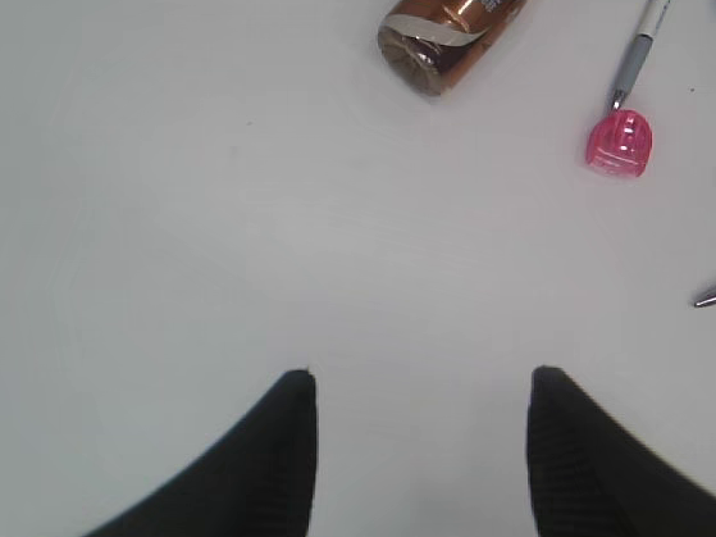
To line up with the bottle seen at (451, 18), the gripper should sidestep right.
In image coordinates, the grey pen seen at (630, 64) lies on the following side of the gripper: right.
